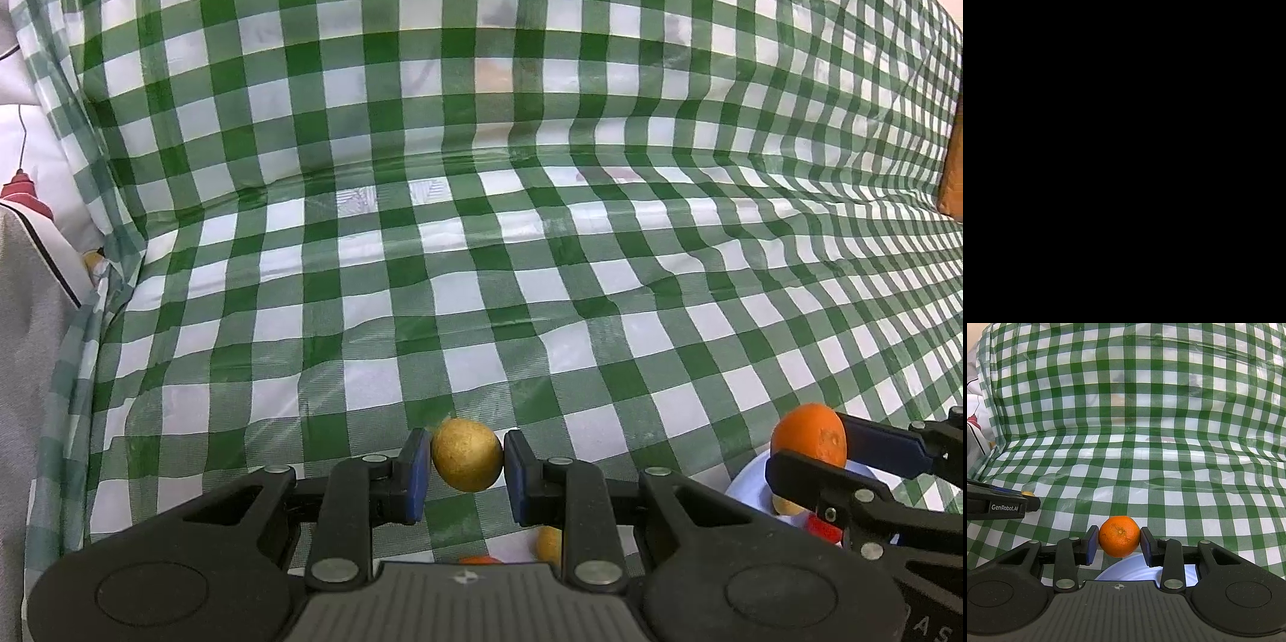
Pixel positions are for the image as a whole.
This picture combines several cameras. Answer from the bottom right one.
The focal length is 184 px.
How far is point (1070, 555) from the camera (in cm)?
7.8
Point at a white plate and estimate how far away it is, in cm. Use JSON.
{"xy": [1136, 571], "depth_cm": 21.7}
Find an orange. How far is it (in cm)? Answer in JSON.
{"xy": [1119, 536], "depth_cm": 13.1}
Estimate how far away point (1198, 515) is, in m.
0.28
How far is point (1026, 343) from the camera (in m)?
0.31
